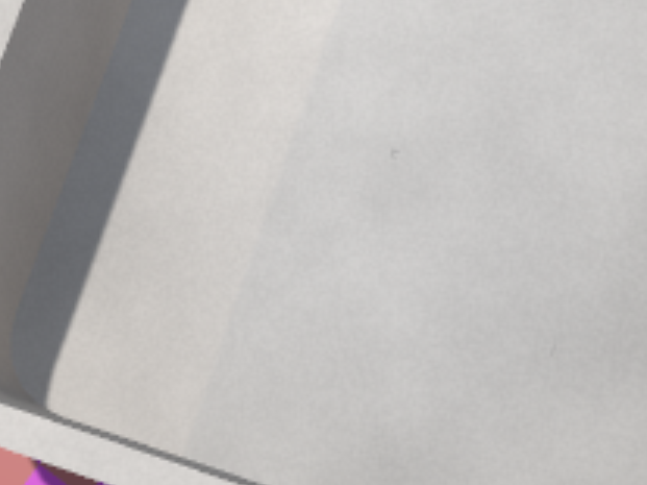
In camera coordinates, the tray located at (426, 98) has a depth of 227 mm.
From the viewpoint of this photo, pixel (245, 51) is 235 mm away.
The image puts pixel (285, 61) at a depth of 233 mm.
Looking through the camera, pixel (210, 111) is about 234 mm away.
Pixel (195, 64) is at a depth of 236 mm.
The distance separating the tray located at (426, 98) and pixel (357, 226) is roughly 23 mm.
